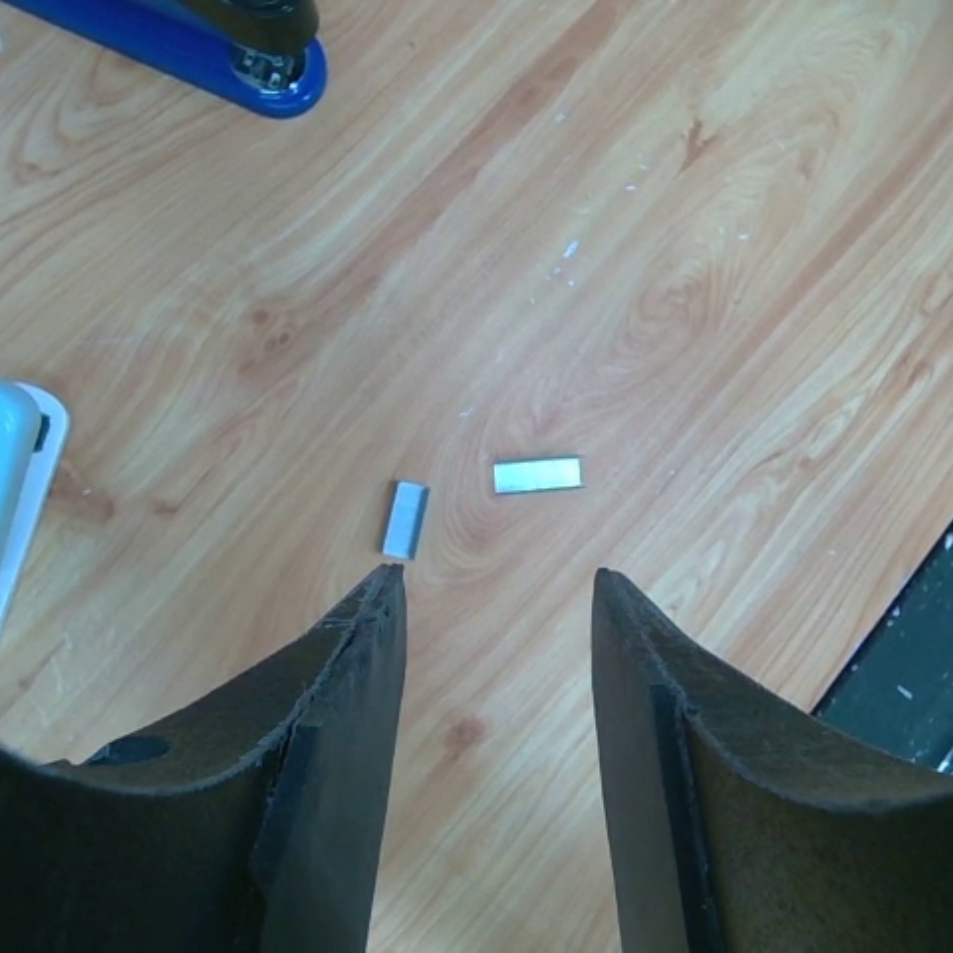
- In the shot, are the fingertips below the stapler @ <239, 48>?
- Yes.
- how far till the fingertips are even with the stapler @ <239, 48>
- It's 9.1 in.
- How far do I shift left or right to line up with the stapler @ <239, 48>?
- It's 3.7 in to the left.
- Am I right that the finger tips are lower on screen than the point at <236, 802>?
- No.
